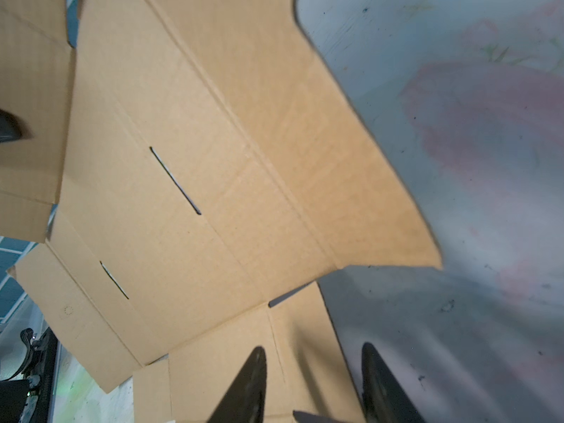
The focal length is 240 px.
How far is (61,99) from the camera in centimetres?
14.5

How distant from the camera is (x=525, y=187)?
0.367ft

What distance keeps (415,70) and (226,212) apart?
181 millimetres

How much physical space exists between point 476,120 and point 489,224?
66 mm

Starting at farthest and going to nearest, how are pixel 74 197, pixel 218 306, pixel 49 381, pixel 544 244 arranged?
pixel 49 381, pixel 74 197, pixel 218 306, pixel 544 244

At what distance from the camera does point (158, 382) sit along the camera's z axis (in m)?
0.22

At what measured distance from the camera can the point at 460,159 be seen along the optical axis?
5.39 inches

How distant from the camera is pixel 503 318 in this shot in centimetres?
9.8

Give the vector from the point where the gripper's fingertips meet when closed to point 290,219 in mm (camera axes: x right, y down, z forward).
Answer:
(-6, -51, 0)

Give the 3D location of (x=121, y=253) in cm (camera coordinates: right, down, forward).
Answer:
(-11.7, 3.0, 19.0)

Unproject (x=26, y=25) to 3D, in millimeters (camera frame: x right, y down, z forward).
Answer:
(-106, -73, 118)

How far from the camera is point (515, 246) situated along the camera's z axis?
0.10 metres

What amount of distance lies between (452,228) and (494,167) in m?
0.04

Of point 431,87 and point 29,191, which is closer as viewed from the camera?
point 431,87

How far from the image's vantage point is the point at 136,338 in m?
0.23

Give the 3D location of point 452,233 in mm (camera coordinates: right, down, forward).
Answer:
(97, 12, 124)

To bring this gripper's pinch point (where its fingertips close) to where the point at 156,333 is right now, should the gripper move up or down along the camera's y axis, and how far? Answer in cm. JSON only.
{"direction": "down", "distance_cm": 4.3}

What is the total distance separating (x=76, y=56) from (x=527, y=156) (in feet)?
0.76

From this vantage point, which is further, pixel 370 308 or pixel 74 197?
pixel 74 197

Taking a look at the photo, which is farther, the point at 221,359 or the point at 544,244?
the point at 221,359

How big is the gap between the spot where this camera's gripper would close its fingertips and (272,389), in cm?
5.2

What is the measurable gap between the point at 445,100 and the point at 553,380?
6.15 inches

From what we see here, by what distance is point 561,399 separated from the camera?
79 millimetres

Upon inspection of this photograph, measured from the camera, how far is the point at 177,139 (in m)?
0.11

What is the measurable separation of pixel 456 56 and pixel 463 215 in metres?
0.12

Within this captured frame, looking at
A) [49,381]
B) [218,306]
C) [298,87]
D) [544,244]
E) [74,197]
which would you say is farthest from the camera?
[49,381]

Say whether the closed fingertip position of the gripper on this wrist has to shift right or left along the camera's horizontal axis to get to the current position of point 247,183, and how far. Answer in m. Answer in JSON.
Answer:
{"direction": "left", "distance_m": 0.023}
